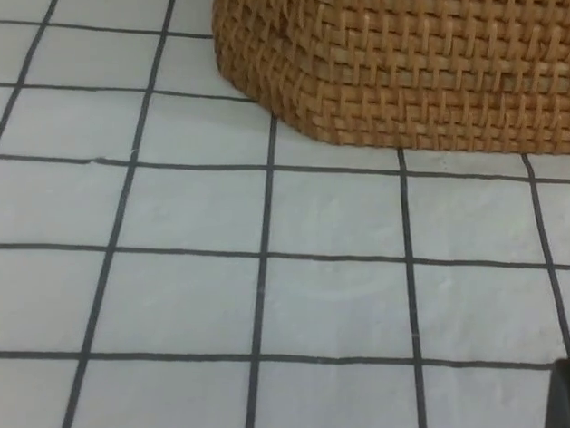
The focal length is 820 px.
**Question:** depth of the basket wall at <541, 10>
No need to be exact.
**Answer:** Depth: 266 mm.

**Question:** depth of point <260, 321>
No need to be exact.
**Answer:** Depth: 265 mm.

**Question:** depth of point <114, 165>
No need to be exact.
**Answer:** Depth: 312 mm.

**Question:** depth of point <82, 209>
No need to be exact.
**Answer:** Depth: 296 mm.

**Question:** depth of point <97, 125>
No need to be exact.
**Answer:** Depth: 327 mm.

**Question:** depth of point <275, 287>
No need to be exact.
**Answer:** Depth: 274 mm.

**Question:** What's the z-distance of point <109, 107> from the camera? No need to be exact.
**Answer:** Roughly 335 mm.

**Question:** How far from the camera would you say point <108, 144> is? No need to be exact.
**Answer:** The camera is 320 mm from point <108, 144>.

